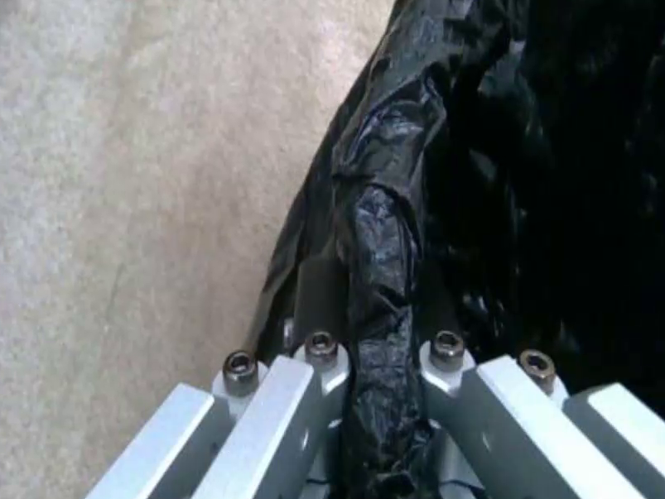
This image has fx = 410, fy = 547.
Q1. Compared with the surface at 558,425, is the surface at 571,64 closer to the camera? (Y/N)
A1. N

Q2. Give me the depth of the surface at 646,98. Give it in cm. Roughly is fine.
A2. around 17 cm

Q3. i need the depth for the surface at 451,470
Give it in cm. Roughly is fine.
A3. around 9 cm

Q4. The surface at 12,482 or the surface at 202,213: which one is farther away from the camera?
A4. the surface at 202,213

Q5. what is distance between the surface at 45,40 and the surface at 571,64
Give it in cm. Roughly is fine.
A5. around 44 cm

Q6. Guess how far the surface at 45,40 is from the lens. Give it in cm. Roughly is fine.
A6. around 39 cm

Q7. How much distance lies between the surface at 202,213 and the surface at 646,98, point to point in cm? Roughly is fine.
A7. around 33 cm

